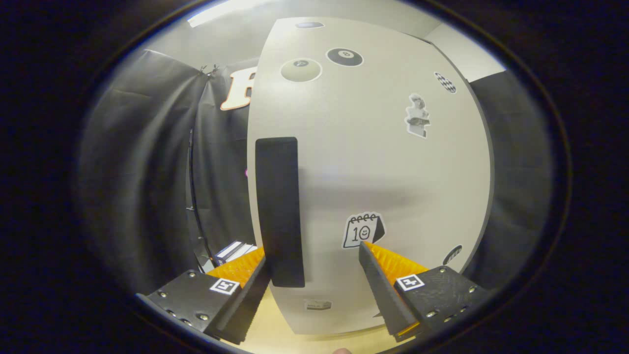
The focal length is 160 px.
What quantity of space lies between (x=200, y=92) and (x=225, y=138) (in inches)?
17.45

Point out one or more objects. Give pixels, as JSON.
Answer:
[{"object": "cabinet door", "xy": [393, 162]}, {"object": "dark vertical handle", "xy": [278, 211]}]

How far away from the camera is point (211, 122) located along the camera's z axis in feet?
2.370

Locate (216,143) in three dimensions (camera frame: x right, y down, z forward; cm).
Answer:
(-55.7, -24.8, 72.8)

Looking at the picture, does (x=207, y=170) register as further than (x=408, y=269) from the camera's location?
Yes

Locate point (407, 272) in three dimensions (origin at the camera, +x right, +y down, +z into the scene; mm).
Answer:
(63, 73, 85)

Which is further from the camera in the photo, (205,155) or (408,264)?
(205,155)

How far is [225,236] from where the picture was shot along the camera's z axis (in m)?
0.745

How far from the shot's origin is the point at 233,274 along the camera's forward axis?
86 mm

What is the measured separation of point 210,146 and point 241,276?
2.954ft

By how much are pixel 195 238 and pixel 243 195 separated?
0.451m

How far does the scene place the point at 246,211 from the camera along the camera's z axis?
0.736 metres

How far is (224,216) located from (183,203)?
0.259 m

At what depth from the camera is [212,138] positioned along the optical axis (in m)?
0.726

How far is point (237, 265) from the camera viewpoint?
9.8 centimetres

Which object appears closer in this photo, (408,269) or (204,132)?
(408,269)

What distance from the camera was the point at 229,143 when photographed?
2.380ft

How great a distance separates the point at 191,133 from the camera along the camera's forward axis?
661 millimetres
